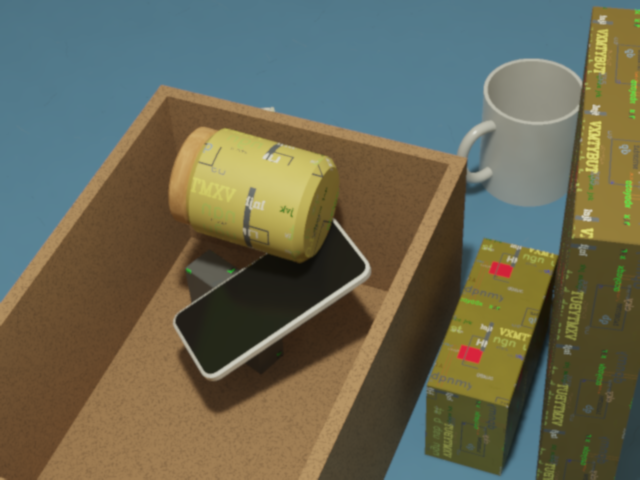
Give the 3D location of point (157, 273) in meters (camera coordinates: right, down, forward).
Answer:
(-0.140, 0.029, 1.109)

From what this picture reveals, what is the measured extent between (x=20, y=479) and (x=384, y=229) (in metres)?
0.345

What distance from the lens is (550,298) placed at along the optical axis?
40.54 inches

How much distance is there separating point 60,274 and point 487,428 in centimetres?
33.2

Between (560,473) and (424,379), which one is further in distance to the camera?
(424,379)

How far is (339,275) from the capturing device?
3.216ft

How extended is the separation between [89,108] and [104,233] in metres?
0.329

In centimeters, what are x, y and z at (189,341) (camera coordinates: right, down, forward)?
(-10.0, 7.8, 99.0)

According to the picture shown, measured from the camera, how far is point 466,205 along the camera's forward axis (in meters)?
1.176

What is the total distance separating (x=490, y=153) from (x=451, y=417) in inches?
11.72

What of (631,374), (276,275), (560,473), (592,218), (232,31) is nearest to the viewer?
(592,218)

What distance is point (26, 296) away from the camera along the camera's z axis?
0.904 meters

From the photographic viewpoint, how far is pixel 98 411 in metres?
1.033

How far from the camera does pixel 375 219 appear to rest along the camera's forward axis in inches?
41.18

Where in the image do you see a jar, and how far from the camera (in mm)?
[254,192], 941 mm

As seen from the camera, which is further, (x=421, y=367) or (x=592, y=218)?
(x=421, y=367)

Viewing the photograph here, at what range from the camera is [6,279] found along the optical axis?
113.8 centimetres

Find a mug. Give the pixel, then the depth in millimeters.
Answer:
(526, 147), 1120 millimeters

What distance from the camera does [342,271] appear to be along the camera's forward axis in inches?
38.65
